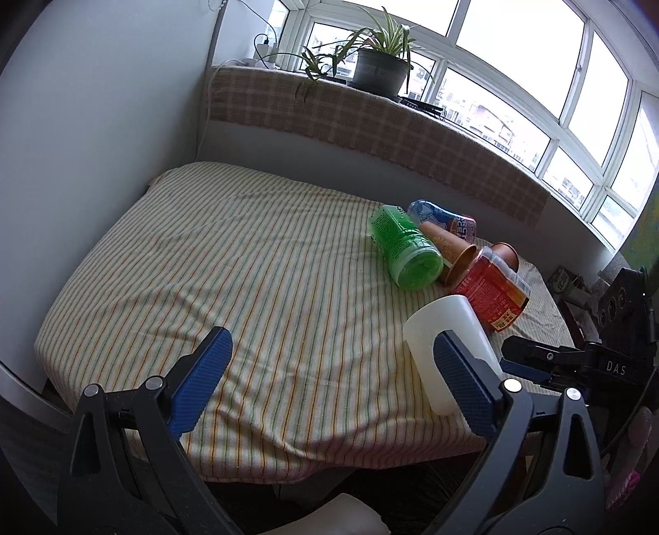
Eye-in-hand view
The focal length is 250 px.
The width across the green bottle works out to 5.5 cm.
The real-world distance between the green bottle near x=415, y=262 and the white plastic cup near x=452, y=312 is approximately 8.6 cm.
